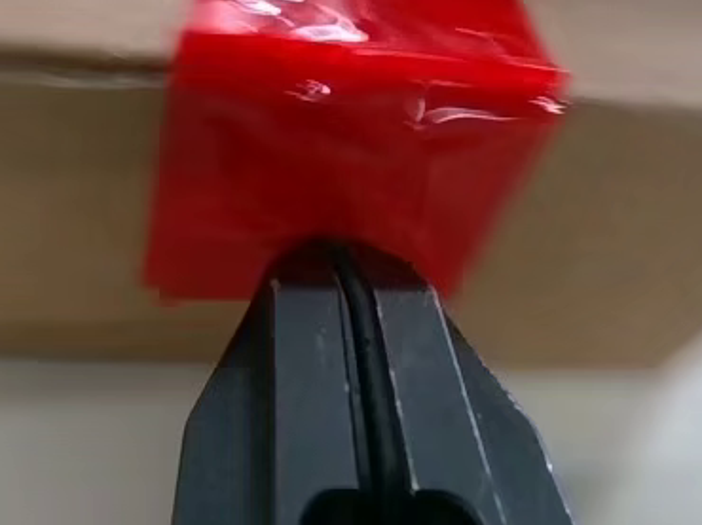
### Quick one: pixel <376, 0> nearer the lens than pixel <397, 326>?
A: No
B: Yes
A

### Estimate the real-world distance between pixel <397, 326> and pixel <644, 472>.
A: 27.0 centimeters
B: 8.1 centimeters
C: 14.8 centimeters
B

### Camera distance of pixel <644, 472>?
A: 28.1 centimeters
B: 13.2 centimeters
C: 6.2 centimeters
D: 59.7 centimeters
B

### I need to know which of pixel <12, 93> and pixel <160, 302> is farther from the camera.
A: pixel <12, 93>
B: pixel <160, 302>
B

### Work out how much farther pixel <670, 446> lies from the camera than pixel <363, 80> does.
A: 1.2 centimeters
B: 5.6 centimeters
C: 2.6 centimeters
B

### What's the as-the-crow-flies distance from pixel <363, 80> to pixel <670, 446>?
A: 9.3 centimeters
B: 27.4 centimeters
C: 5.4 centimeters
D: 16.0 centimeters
A

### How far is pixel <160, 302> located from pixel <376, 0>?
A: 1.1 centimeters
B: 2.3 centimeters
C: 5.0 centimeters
C

